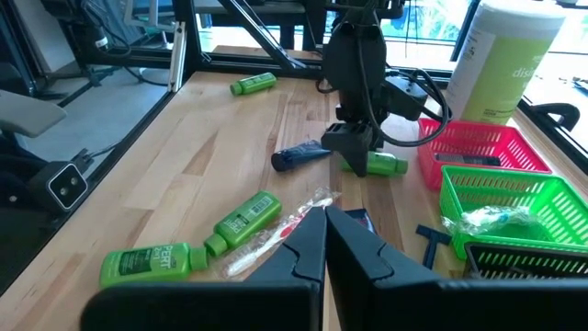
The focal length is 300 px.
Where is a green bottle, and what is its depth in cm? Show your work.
Position in the image: (250, 217)
Endpoints: (207, 250), (275, 198)
Apparent span = √((275 − 207)² + (250 − 198)²) = 86 px
Real span ≈ 9.7 cm
Distance = focal length × real span / apparent span = 300 × 9.7 / 86 = 33.8 cm
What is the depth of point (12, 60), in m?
1.90
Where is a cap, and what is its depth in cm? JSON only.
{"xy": [215, 244], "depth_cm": 31.3}
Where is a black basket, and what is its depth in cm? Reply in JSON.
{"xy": [497, 261], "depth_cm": 29.6}
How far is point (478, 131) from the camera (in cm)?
46.6
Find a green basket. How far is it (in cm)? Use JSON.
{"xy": [476, 188], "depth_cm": 38.6}
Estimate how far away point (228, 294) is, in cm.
3.4
